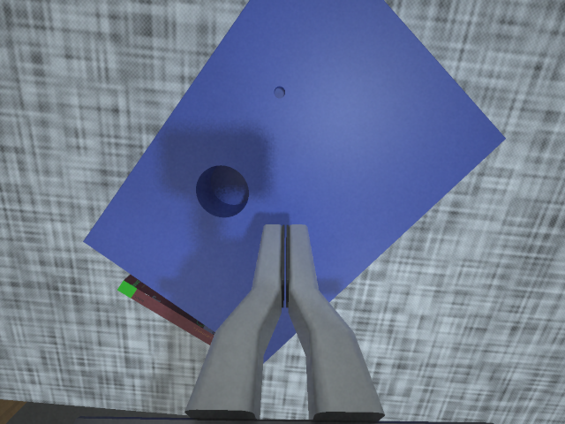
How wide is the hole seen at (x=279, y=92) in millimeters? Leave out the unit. 5
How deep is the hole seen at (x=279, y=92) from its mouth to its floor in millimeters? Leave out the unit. 3
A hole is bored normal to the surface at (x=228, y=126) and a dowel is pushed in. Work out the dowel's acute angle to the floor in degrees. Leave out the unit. 90
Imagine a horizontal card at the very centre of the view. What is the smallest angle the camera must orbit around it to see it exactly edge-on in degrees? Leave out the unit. 74
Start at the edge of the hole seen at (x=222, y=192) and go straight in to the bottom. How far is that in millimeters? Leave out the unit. 27
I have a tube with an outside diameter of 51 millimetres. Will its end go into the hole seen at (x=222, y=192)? no
